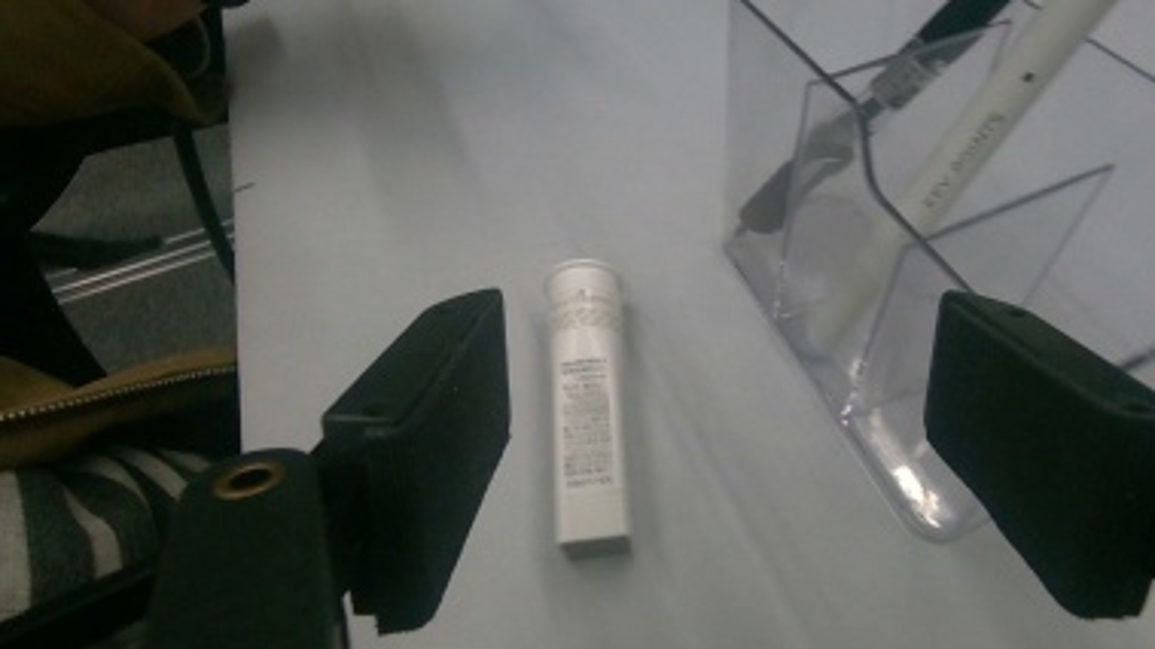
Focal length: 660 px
The tan sleeve vs the white pen, which is nearer the lens?
The white pen is closer.
Looking at this picture, how long is the small white tube at (586, 312), in centimeters?
It measures roughly 8.9 centimetres.
Looking at the picture, what's the actual width of the small white tube at (586, 312), in centimeters?
1.9 centimetres
